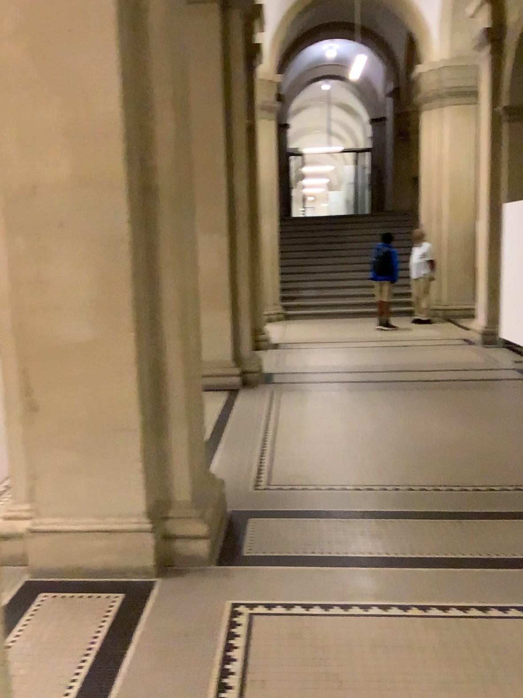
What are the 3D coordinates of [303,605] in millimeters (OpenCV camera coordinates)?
(178, 1078, 2959)

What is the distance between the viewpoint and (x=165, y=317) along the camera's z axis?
3.29 meters

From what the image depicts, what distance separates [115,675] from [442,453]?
9.87 feet

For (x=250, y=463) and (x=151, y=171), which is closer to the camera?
(x=151, y=171)

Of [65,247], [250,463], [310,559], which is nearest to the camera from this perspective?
[65,247]

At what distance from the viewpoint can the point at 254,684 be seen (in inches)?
95.3

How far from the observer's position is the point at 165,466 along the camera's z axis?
11.2ft

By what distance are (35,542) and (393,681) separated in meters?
1.75

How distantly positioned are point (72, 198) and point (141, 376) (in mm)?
854

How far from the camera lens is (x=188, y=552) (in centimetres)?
334

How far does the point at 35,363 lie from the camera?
3.21 m

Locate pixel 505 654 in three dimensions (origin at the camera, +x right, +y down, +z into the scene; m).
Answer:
(0.88, 1.11, 2.57)

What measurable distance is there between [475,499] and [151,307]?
2.21 m

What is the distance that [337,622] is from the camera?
2.82 m

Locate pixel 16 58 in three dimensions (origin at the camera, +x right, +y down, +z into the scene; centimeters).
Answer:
(-107, -127, 305)

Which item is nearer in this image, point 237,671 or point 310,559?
point 237,671

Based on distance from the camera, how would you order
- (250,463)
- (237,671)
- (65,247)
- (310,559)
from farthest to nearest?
(250,463), (310,559), (65,247), (237,671)

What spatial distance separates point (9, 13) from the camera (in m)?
3.03

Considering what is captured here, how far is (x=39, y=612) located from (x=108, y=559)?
408 millimetres

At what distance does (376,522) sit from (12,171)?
255 centimetres

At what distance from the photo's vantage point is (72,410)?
126 inches

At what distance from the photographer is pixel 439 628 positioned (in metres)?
2.75

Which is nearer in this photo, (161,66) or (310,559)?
(161,66)
